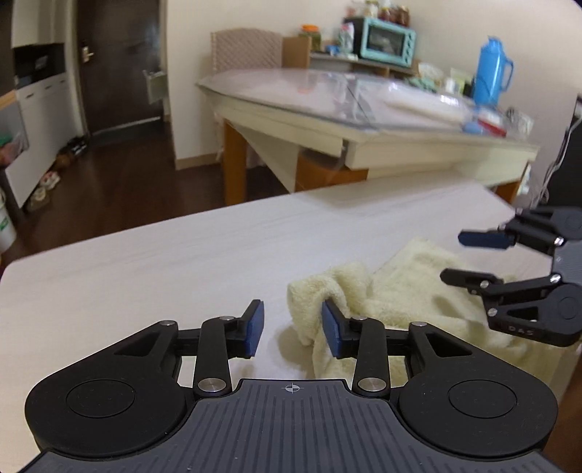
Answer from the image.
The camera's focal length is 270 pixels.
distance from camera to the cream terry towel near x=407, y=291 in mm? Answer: About 230 mm
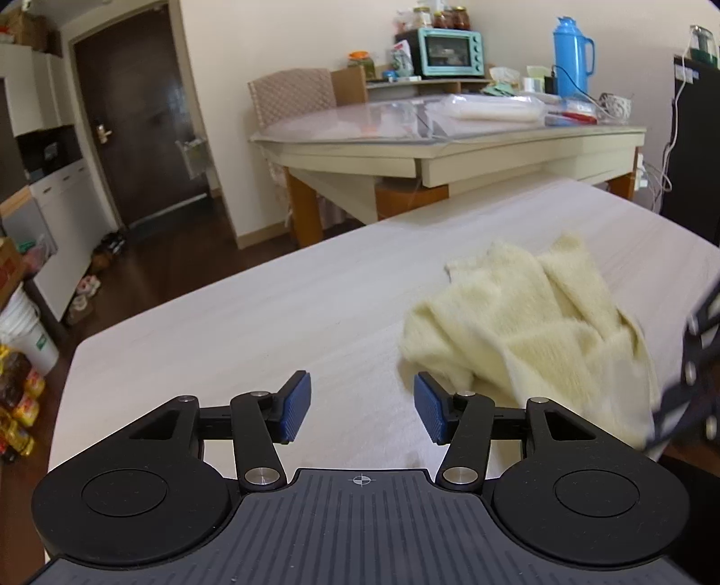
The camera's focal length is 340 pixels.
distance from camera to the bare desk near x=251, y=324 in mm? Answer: About 293 mm
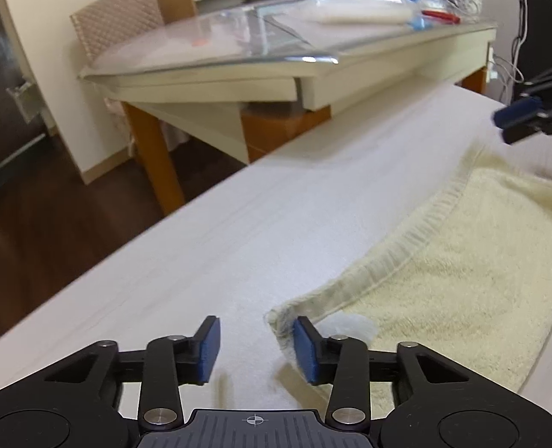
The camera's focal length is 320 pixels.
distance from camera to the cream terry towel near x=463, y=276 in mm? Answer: About 195 mm
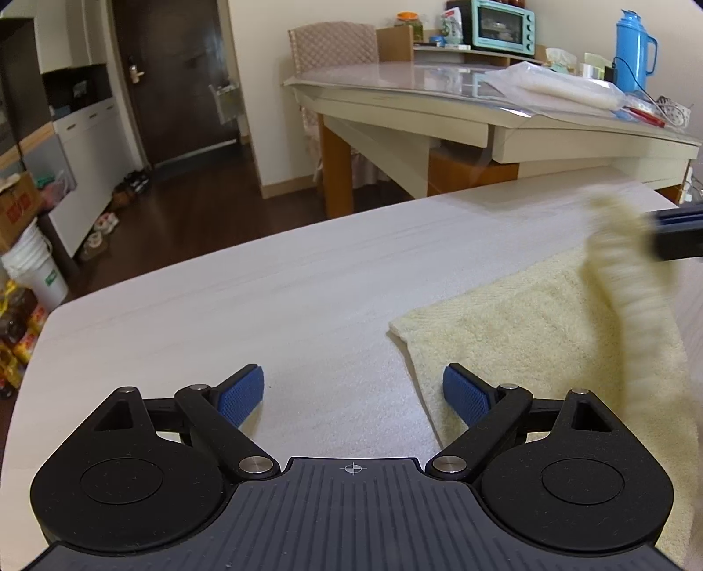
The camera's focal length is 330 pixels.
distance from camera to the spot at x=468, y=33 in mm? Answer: About 1199 mm
